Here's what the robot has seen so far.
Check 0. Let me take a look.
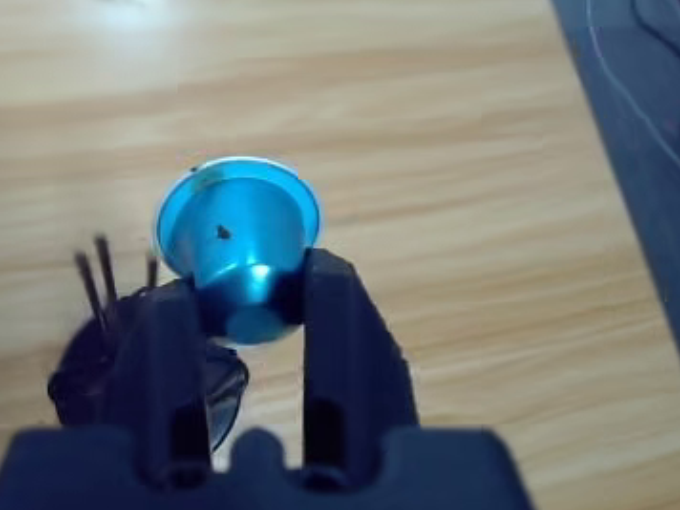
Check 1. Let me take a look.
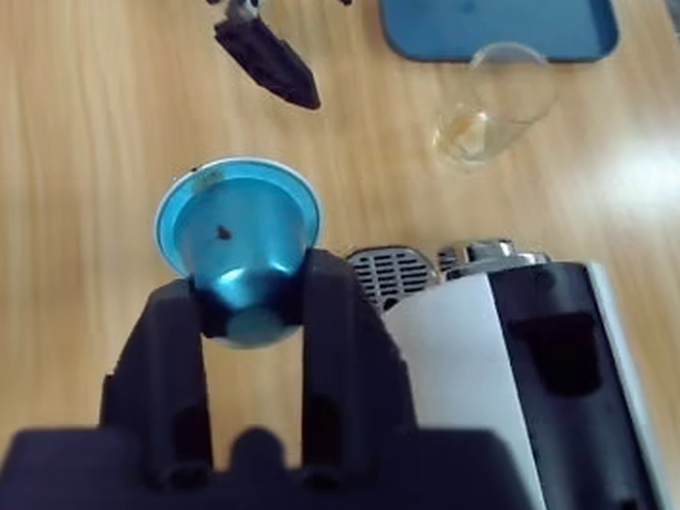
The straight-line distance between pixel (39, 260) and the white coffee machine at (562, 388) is 14.8 inches.
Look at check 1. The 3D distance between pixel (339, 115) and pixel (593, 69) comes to 10.3 inches.
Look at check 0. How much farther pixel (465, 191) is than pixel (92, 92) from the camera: 3.3 inches.
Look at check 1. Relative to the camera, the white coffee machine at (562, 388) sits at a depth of 10.2 inches.
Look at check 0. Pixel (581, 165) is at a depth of 20.1 inches.
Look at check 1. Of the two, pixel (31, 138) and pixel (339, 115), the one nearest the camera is pixel (31, 138).
